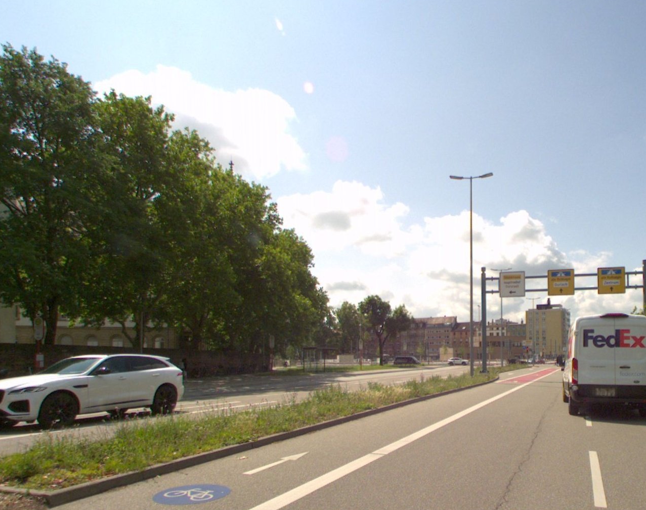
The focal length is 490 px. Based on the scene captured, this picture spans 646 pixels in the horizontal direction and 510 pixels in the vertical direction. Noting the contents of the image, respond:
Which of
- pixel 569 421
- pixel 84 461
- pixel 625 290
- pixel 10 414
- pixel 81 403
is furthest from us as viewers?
pixel 625 290

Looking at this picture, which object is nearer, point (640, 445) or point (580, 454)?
point (580, 454)

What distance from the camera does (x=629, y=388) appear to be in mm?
9699

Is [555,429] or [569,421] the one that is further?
[569,421]

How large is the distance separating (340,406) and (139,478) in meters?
6.39

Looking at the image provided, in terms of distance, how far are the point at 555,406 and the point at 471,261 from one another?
16632 mm

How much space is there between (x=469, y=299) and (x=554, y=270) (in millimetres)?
7581

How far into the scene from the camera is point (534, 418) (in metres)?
10.2

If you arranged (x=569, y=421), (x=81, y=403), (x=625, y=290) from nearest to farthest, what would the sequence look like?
(x=569, y=421), (x=81, y=403), (x=625, y=290)

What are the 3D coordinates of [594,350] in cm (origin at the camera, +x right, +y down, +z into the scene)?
(631, 208, 1028)

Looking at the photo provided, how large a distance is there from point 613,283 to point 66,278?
30.3 metres

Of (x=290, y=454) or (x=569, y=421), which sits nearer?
(x=290, y=454)

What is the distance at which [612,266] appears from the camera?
2955 cm

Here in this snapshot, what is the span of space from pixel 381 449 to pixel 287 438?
182 centimetres

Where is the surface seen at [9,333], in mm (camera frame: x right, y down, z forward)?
(-22133, 6145, 41253)

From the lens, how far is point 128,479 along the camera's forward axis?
573 centimetres

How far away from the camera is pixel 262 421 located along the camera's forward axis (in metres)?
9.44

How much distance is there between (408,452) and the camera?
6867mm

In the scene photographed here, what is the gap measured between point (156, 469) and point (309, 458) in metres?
1.86

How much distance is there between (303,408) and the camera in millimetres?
10823

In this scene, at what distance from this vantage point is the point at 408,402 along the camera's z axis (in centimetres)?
1376

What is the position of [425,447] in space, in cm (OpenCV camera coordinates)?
(158, 295, 719)

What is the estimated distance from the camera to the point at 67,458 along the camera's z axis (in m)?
6.26
